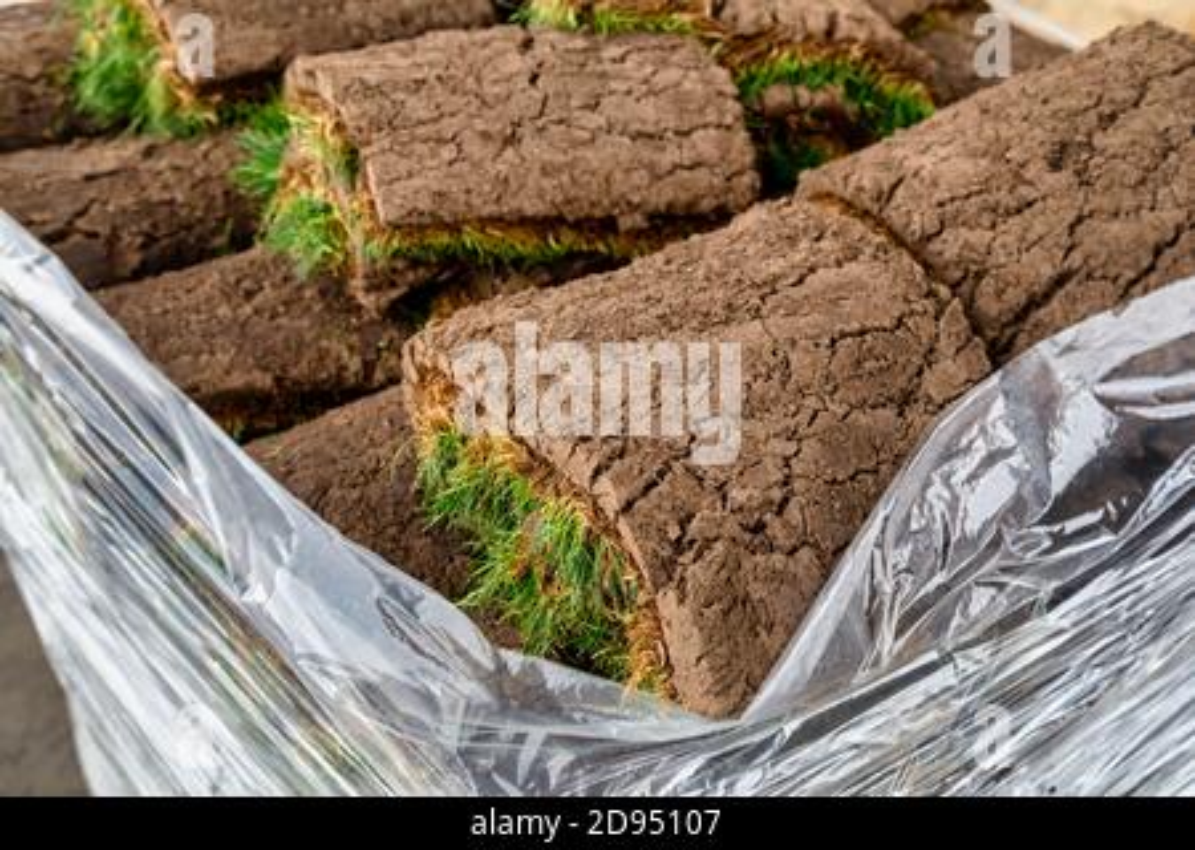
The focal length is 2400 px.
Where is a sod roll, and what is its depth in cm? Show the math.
Location: (795, 439)
Endpoints: (513, 620), (901, 253)
Span in pixels = √((901 − 513)² + (620 − 253)²) = 534 px
Physical span ≈ 37.0 cm
Depth = focal length × physical span / span in pixels = 2400 × 37.0 / 534 = 166.3 cm
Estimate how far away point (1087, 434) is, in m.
1.63
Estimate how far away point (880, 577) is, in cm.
157.9
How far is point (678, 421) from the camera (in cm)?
163.6
